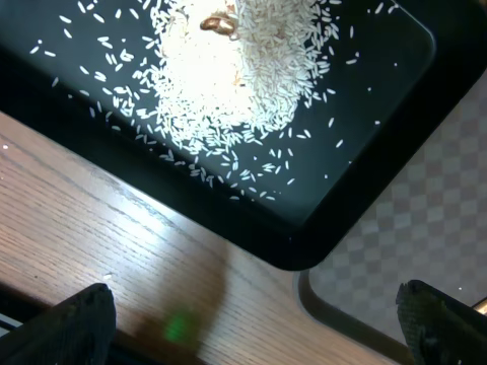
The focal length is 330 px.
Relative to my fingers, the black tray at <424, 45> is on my right.
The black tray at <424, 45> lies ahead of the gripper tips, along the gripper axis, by 154 mm.
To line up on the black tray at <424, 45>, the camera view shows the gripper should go up.
